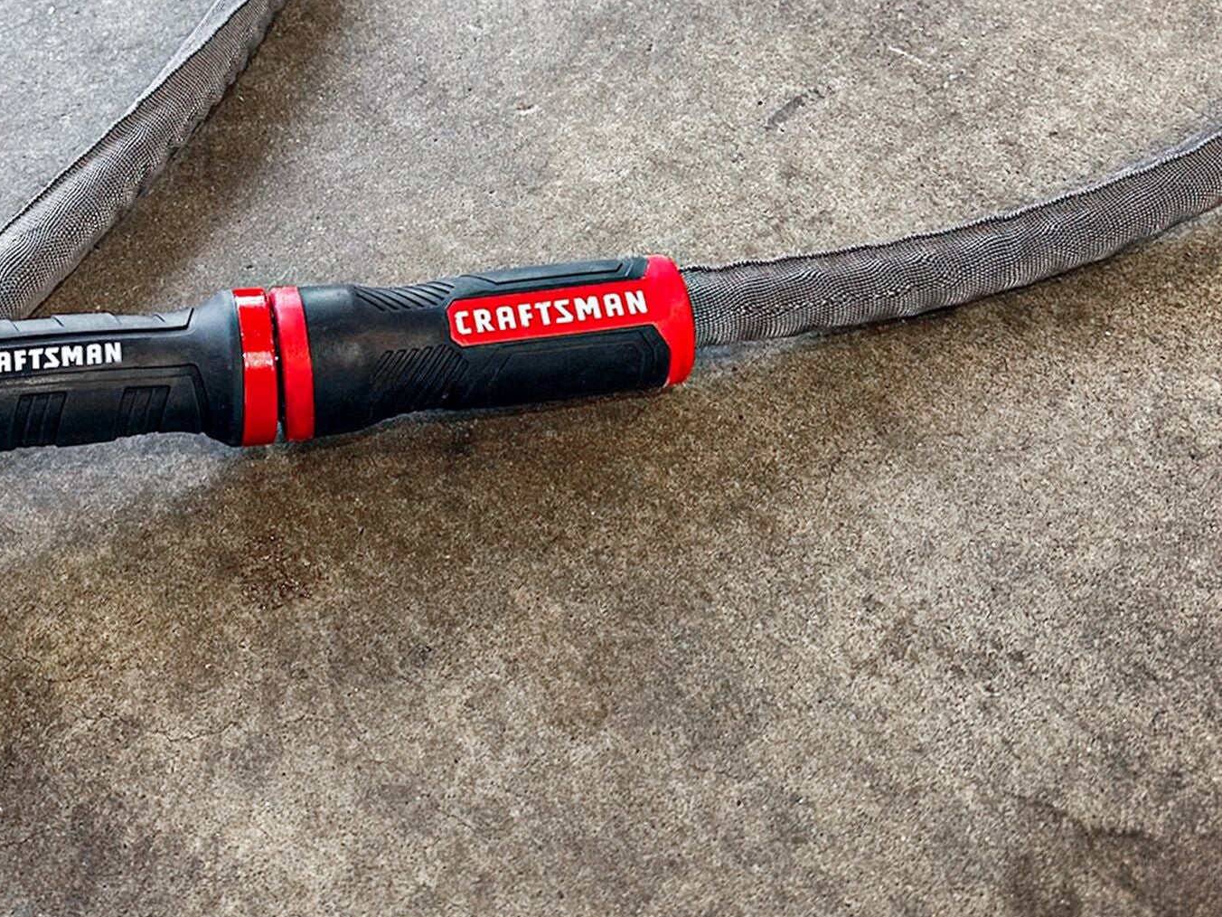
Operator: camera to the black rubber grip at (484, 341) longer than camera to the point at (632, 20)?
Robot: Nope
Operator: Estimate the camera's range to the point at (998, 425).
Robot: 85.7 centimetres
Operator: In this picture, how far from the camera is the point at (1077, 361)?
Robot: 87.8 centimetres
